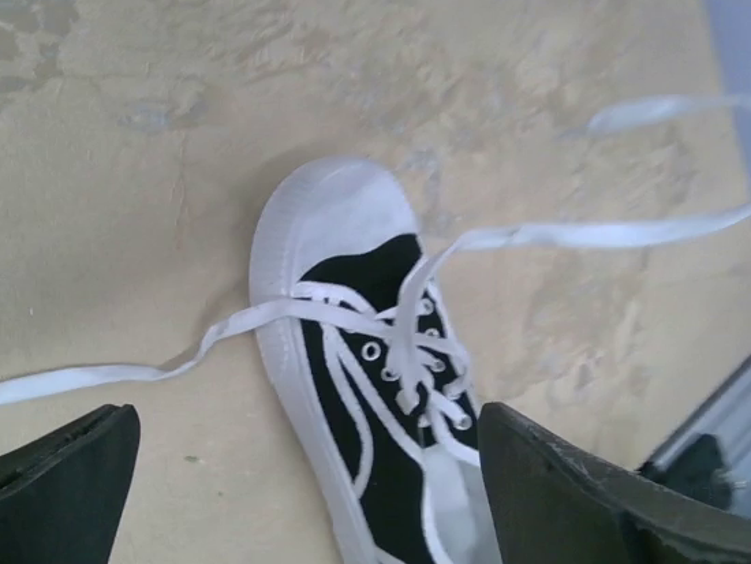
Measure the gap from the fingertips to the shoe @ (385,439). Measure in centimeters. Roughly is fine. 13
